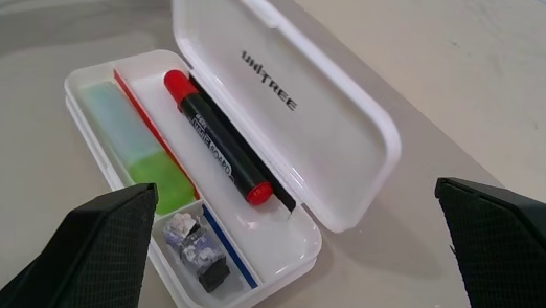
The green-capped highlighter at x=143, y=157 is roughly 2.7 centimetres across.
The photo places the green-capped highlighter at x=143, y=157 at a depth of 26.2 centimetres.
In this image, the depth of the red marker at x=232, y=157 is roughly 26.3 centimetres.
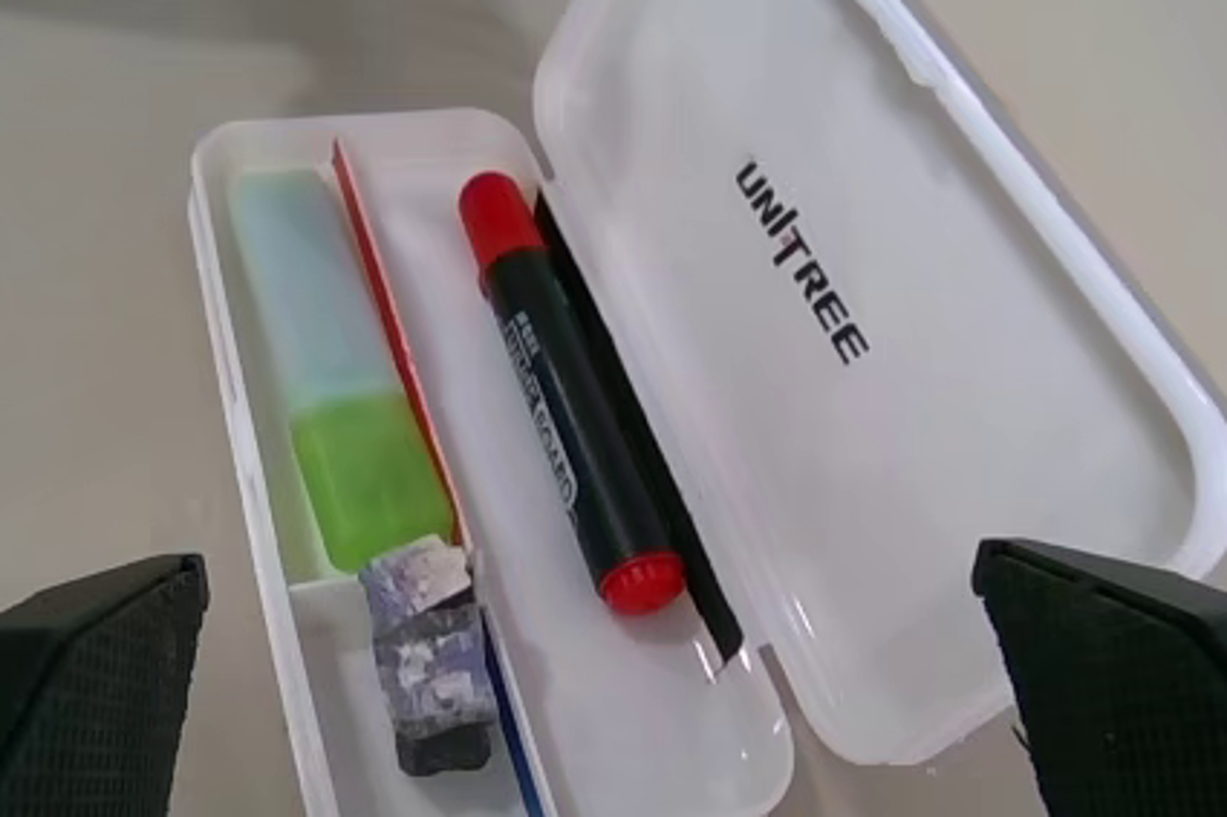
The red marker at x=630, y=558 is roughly 1.6 centimetres across.
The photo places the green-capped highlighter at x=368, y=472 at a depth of 23.7 centimetres.
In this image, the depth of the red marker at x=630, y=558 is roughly 23.2 centimetres.
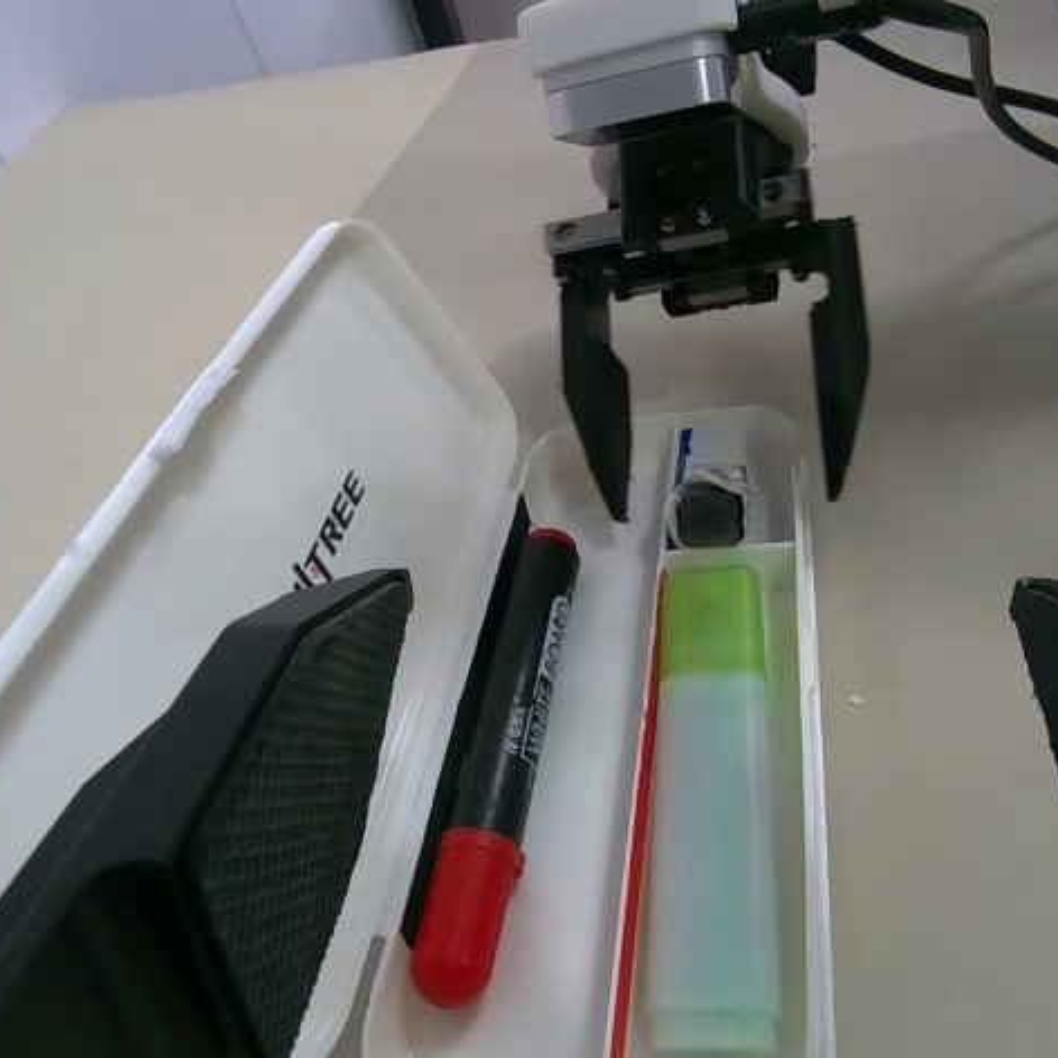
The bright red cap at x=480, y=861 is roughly 1.7 centimetres across.
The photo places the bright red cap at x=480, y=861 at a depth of 18.9 centimetres.
